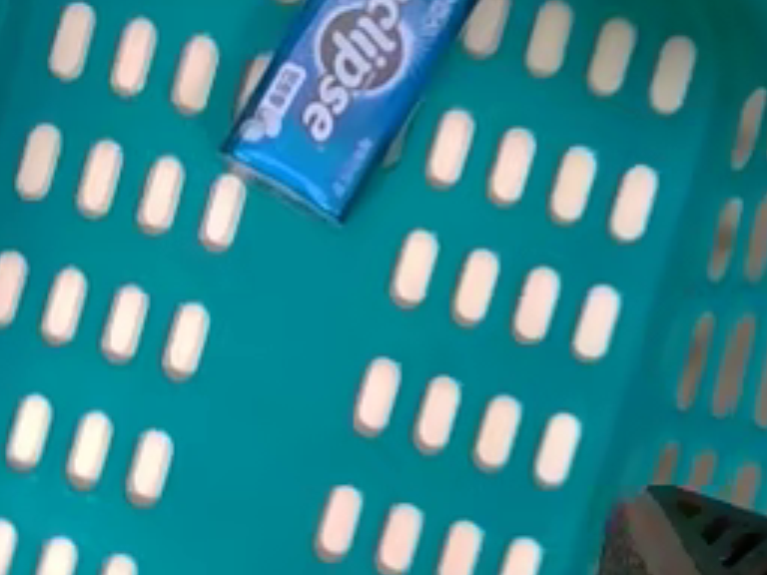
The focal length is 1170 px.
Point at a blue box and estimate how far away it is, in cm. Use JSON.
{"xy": [387, 4], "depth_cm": 30.5}
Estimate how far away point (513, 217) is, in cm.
33.0
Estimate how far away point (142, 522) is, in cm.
33.6
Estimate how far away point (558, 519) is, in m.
0.335
